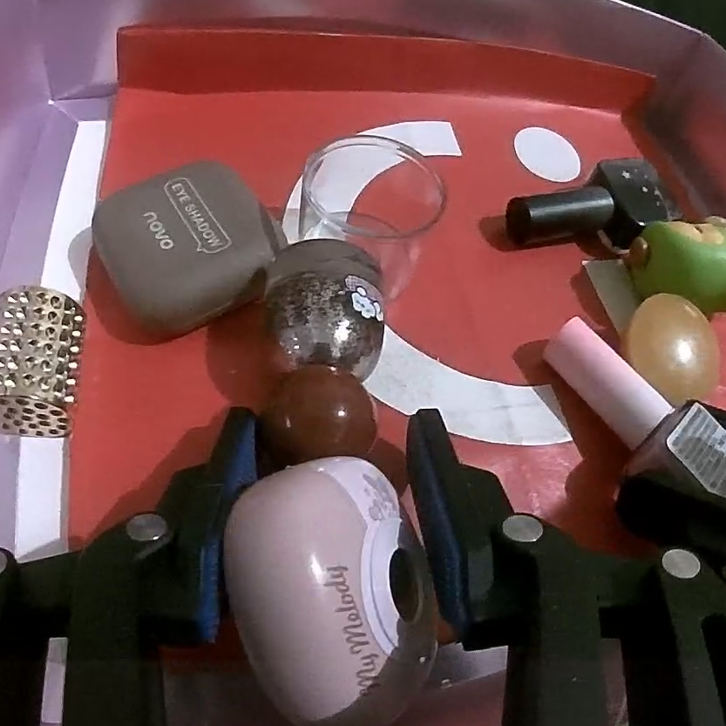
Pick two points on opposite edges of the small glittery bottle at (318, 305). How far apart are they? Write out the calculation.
Real size ≈ 2.8 cm
Opposite edges: (265, 298), (383, 314)
Size in pixels = √((383 - 265)² + (314 - 298)²) = 119 px
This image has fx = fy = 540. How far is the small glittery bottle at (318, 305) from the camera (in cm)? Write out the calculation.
Distance from the camera = focal length × real size / size in pixels = 540 × 2.8 / 119 = 12.7 cm
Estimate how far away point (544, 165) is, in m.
0.21
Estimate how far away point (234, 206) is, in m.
0.15
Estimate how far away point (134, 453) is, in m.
0.12
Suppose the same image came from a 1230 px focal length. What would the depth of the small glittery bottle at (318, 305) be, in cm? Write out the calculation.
Distance from the camera = focal length × real size / size in pixels = 1230 × 2.8 / 119 = 28.9 cm
